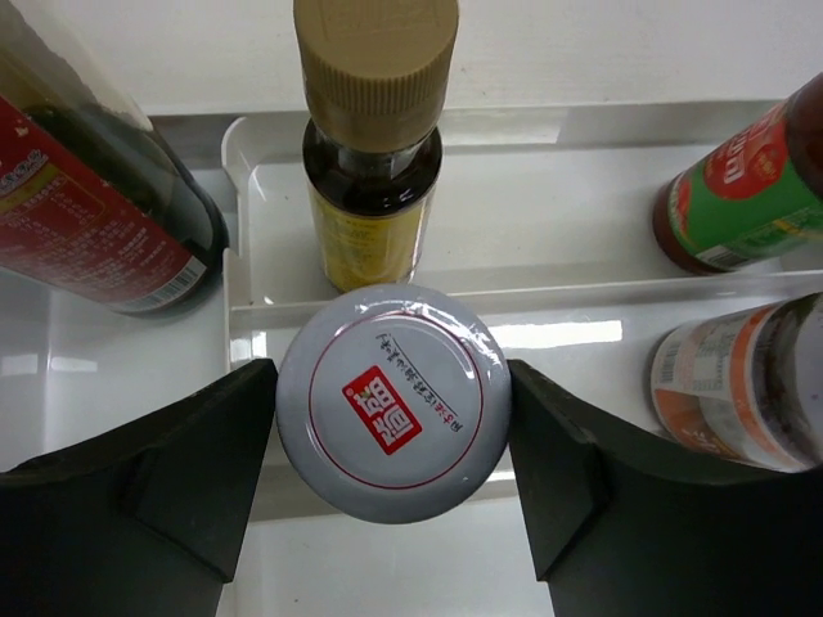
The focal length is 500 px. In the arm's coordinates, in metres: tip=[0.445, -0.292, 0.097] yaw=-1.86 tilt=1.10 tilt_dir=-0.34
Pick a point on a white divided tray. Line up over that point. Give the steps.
White divided tray: at (542, 241)
Going straight down, the gripper lands at: (386, 371)
Error right in the image ≈ 0.078 m
Error up in the image ≈ 0.070 m
Image right, in the arm's axes = (cos(yaw), sin(yaw)) = (cos(-1.86), sin(-1.86)) = (-0.285, -0.958)
Image up, in the arm's axes = (-sin(yaw), cos(yaw)) = (0.958, -0.285)
Move = error right * image right + error up * image up = 0.078 * (-0.285, -0.958) + 0.070 * (0.958, -0.285) = (0.045, -0.095) m
Target = tip + move = (0.445, -0.292) + (0.045, -0.095) = (0.490, -0.387) m
Length of the move = sqrt(0.045^2 + (-0.095)^2) = 0.105 m
Already lined up (within 0.02 m)? 0.105 >= 0.02, so no
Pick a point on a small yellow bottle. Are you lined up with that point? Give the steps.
Small yellow bottle: at (376, 58)
Going straight down, the gripper lands at: (386, 371)
Error right in the image ≈ -0.007 m
Error up in the image ≈ 0.043 m
Image right, in the arm's axes = (cos(yaw), sin(yaw)) = (cos(-1.86), sin(-1.86)) = (-0.285, -0.958)
Image up, in the arm's axes = (-sin(yaw), cos(yaw)) = (0.958, -0.285)
Move = error right * image right + error up * image up = -0.007 * (-0.285, -0.958) + 0.043 * (0.958, -0.285) = (0.043, -0.006) m
Target = tip + move = (0.445, -0.292) + (0.043, -0.006) = (0.488, -0.298) m
Length of the move = sqrt(0.043^2 + (-0.006)^2) = 0.043 m
Lined up (within 0.02 m)? 0.043 >= 0.02, so no
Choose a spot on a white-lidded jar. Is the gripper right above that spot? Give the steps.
White-lidded jar: at (395, 388)
Going straight down, the gripper lands at: (386, 371)
Error right in the image ≈ 0.001 m
Error up in the image ≈ -0.007 m
Image right, in the arm's axes = (cos(yaw), sin(yaw)) = (cos(-1.86), sin(-1.86)) = (-0.285, -0.958)
Image up, in the arm's axes = (-sin(yaw), cos(yaw)) = (0.958, -0.285)
Move = error right * image right + error up * image up = 0.001 * (-0.285, -0.958) + (-0.007) * (0.958, -0.285) = (-0.007, 0.001) m
Target = tip + move = (0.445, -0.292) + (-0.007, 0.001) = (0.438, -0.291) m
Length of the move = sqrt((-0.007)^2 + 0.001^2) = 0.007 m
Lined up (within 0.02 m)? 0.007 < 0.02, so yes
